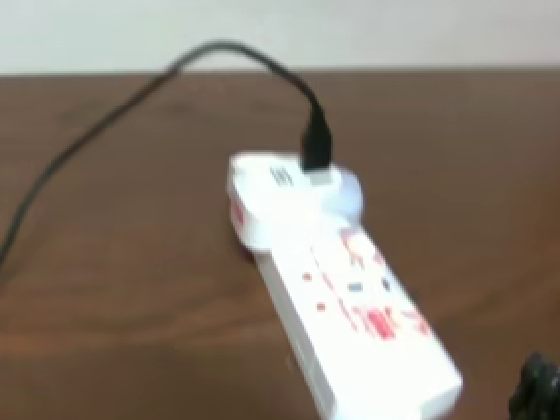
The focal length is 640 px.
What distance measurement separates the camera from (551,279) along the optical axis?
41.8cm

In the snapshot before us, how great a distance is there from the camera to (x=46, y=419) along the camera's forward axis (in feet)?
0.910

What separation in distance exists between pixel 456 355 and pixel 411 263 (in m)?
0.075

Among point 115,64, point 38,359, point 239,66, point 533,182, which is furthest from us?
point 239,66

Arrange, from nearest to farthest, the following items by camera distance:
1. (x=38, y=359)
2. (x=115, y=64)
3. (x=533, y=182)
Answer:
1. (x=38, y=359)
2. (x=533, y=182)
3. (x=115, y=64)

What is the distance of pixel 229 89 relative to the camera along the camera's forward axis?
599 millimetres

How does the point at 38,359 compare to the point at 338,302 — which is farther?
the point at 338,302

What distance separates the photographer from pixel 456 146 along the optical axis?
1.809 feet

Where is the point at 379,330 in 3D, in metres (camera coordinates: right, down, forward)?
(0.046, 0.057, 0.319)

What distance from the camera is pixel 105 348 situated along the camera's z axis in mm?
317

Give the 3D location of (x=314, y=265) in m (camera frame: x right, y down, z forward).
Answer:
(0.017, 0.030, 0.353)

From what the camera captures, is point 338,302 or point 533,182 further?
point 533,182

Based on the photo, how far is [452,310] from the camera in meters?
0.379

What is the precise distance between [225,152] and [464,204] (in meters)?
0.176

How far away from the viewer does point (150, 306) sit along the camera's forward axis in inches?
13.61

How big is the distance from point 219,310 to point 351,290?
7.1cm

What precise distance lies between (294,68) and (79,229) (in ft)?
1.094

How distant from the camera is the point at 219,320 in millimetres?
345

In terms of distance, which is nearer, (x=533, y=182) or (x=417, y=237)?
(x=417, y=237)

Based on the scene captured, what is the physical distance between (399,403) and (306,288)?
0.075 meters

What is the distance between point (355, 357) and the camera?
0.991ft

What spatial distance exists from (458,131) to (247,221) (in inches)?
11.57

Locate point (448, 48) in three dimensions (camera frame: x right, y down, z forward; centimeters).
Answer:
(17.0, -16.7, 69.3)
